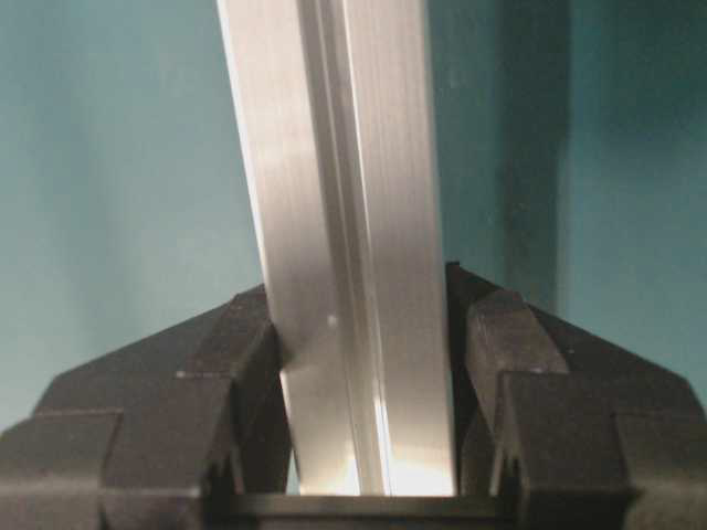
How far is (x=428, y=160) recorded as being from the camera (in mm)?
111

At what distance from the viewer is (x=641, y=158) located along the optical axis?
0.603 feet

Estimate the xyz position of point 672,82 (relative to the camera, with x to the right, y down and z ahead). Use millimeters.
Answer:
(79, -47, 175)

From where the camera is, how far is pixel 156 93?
0.191 meters

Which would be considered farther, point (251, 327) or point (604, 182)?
point (604, 182)

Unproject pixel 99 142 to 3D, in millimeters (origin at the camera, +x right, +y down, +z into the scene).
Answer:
(-69, -36, 198)

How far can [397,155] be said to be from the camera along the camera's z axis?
0.111m

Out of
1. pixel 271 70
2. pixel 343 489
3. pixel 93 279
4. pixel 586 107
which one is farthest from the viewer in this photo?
pixel 93 279

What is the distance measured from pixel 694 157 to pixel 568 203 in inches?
1.28

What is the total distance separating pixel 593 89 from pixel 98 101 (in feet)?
0.423

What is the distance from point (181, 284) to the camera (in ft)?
0.698

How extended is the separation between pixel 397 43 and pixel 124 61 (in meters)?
0.108

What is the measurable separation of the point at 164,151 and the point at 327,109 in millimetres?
98

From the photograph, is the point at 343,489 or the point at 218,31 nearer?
the point at 343,489

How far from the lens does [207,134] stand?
0.635 feet

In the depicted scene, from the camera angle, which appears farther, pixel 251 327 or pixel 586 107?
pixel 586 107

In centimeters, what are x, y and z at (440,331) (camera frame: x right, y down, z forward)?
(1.5, 0.9, 12.0)

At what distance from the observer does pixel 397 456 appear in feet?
0.425

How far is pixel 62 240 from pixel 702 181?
6.98 inches

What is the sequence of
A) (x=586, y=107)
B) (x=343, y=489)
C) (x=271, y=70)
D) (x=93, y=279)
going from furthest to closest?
(x=93, y=279), (x=586, y=107), (x=343, y=489), (x=271, y=70)

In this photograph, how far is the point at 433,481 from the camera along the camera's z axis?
5.11 inches

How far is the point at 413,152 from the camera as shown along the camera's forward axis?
11.1 centimetres

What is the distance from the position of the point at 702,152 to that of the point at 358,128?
112 millimetres
